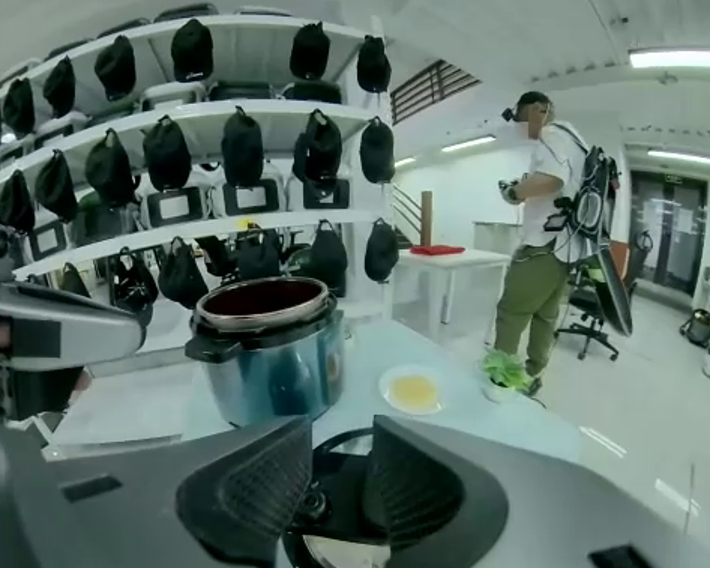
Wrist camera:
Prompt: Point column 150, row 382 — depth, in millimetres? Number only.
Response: 992

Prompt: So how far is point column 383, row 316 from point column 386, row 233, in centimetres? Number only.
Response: 40.7

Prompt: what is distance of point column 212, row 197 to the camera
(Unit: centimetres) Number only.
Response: 82.4

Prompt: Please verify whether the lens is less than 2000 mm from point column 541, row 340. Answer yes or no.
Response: Yes

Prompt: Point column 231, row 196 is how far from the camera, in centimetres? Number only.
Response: 84.4

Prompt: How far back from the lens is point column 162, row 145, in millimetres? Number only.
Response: 486

